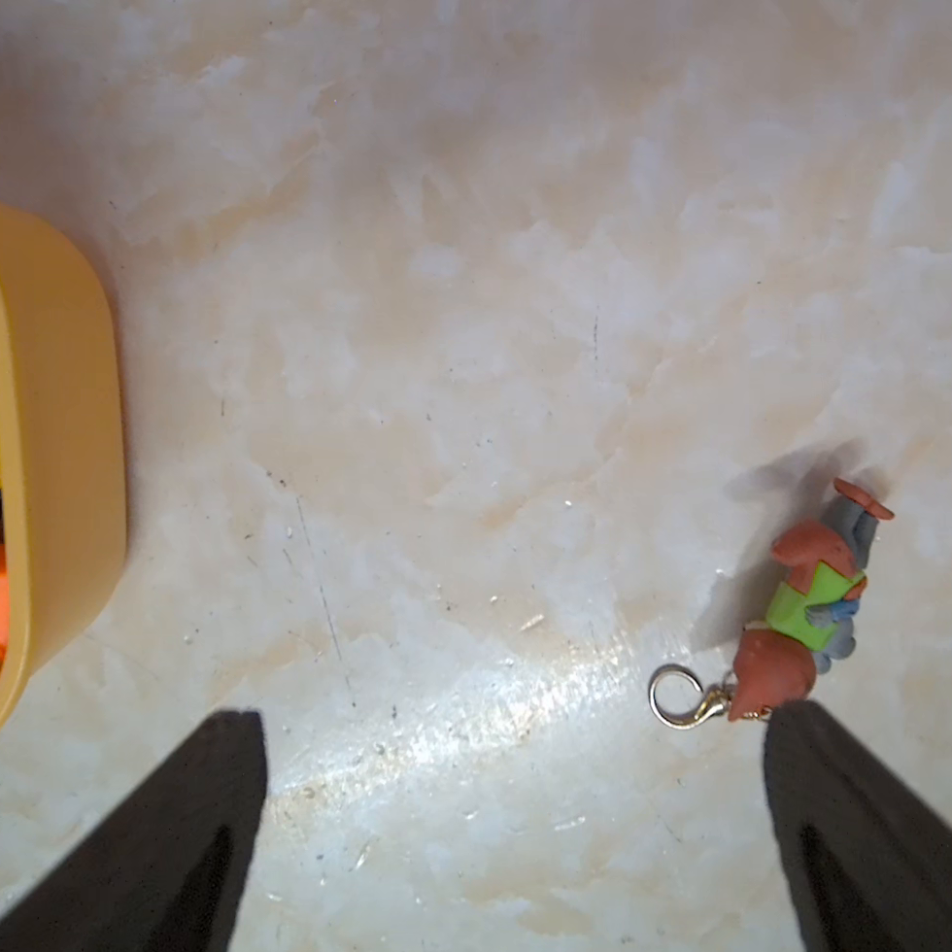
- For someone being photographed and looking back at this camera, is the fox keychain located at <813, 610> on their left or right?
(A) right (B) left
- (B)
- After flipping this image so left swaps with right, is the fox keychain located at <813, 610> on the right or left?
(A) left (B) right
- (A)
